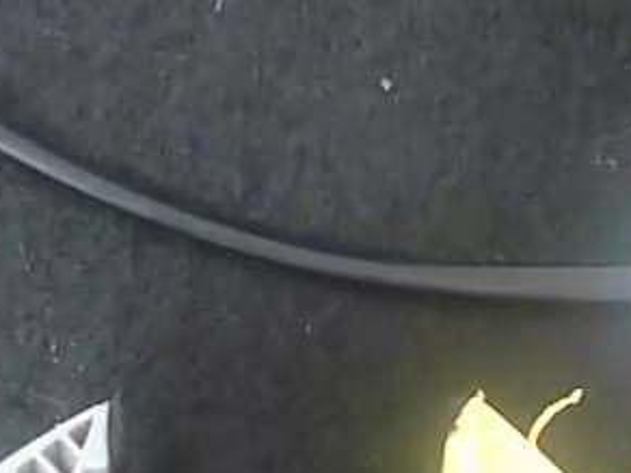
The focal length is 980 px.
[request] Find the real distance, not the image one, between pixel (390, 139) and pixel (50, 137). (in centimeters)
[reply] Roughly 4.6 centimeters.
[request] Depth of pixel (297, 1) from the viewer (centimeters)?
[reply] Roughly 13.7 centimeters.
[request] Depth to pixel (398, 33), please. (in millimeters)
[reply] Roughly 138 millimeters.
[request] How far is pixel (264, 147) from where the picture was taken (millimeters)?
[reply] Roughly 135 millimeters.
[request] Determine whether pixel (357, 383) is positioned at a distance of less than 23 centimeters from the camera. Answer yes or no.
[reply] Yes.
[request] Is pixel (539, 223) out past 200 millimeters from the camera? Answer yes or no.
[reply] No.
